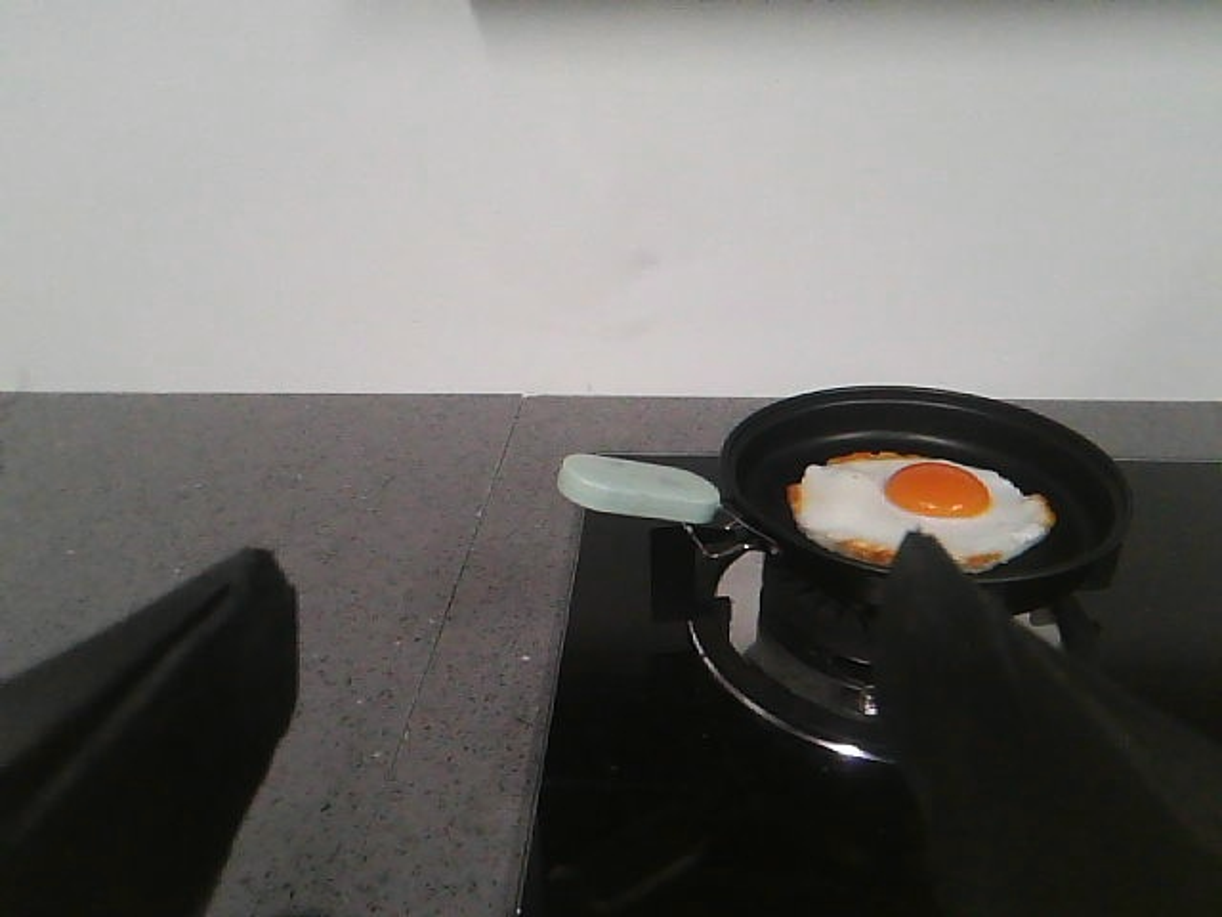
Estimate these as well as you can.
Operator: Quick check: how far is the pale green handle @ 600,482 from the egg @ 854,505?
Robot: roughly 12.3 centimetres
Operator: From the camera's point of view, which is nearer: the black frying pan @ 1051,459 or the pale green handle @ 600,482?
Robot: It looks like the pale green handle is nearer.
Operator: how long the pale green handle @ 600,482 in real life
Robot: Approximately 6.2 centimetres.
